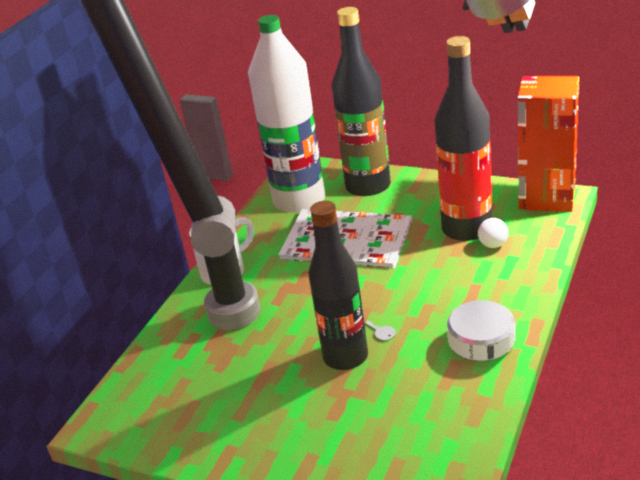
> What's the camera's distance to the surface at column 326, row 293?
around 112 centimetres
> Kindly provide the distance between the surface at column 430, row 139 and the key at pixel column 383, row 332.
around 211 centimetres
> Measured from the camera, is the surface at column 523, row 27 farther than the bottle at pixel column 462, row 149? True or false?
false
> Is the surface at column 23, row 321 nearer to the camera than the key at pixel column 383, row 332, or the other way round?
the key at pixel column 383, row 332
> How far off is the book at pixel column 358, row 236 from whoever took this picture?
around 141 centimetres
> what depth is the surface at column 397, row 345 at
around 122 centimetres
